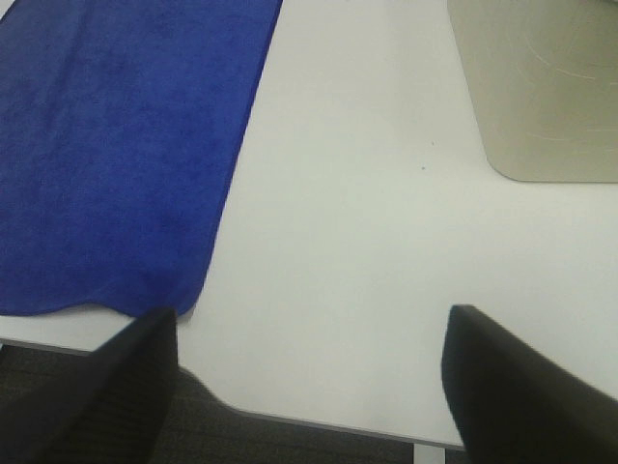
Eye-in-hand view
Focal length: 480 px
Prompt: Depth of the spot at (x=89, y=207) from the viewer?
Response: ~43.0 cm.

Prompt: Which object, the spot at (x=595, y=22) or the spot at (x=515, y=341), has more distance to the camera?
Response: The spot at (x=595, y=22).

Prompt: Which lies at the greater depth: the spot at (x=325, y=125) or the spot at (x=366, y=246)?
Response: The spot at (x=325, y=125).

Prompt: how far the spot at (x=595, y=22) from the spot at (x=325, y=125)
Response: ~24.7 cm.

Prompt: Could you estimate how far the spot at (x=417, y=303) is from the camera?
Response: ~38.3 cm.

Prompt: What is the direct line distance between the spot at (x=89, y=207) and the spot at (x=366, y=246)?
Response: ~24.6 cm.

